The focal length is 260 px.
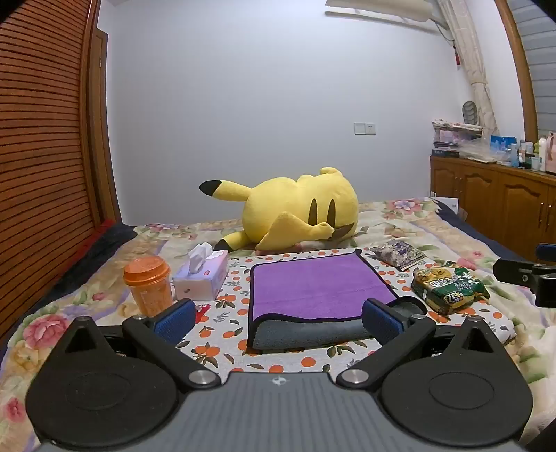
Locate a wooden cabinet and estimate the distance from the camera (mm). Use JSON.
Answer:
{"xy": [497, 205], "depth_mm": 1125}

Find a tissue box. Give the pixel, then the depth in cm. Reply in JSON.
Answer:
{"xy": [203, 278], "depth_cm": 51.0}

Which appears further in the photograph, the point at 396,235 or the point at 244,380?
the point at 396,235

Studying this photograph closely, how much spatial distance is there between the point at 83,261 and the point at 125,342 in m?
0.809

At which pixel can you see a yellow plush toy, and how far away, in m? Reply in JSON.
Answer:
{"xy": [295, 212], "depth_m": 0.796}

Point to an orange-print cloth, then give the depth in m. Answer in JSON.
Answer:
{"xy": [278, 358], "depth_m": 0.359}

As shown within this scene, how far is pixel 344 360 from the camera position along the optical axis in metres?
0.339

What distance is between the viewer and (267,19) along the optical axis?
141.2cm

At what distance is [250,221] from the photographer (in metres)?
0.807

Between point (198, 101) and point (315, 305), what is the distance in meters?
1.729

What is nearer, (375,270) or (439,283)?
(439,283)

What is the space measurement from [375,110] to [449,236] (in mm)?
1328

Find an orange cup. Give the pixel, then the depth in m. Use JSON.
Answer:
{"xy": [149, 285], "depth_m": 0.361}

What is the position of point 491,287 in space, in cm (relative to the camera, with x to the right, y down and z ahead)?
(49.3, 11.0, 45.1)

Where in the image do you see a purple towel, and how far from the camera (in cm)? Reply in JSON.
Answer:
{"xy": [313, 289], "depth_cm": 54.1}

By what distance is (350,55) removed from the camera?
1540 mm

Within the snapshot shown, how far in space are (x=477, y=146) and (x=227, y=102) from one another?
1773 mm

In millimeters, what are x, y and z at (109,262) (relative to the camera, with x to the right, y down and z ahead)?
(-544, 68, 689)

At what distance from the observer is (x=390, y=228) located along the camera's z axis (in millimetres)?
930

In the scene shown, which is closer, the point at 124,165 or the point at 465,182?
the point at 465,182

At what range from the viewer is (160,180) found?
1785mm

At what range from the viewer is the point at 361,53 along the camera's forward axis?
1534 millimetres

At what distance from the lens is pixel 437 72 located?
1.553m
